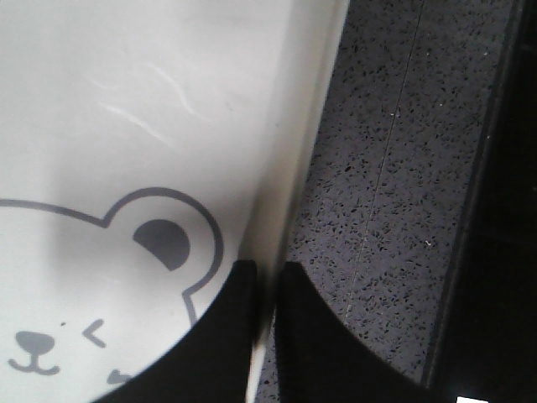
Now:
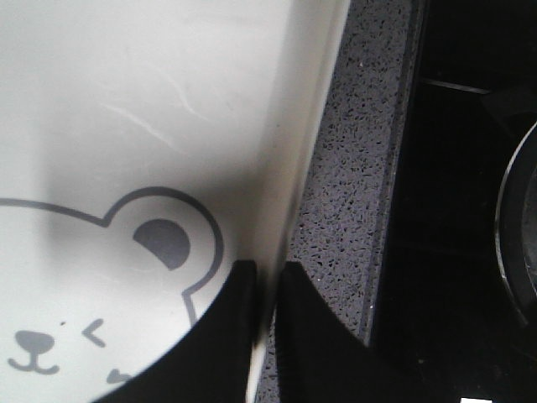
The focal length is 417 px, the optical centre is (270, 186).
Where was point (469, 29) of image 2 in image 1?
out of view
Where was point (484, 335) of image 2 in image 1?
out of view
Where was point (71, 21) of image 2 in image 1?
out of view
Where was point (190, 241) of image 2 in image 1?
moved
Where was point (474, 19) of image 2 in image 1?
out of view
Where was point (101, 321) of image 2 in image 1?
moved
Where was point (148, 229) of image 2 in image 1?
moved
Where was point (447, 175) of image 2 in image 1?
out of view
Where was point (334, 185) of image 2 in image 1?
[462, 14]
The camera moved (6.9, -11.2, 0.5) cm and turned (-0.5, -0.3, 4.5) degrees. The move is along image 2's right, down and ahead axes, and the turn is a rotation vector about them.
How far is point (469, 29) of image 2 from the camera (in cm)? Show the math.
Same point in image 1: out of view, so can't triangulate
Estimated depth: about 24.4 cm
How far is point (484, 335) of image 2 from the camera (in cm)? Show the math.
Same point in image 1: out of view, so can't triangulate
Estimated depth: about 24.4 cm
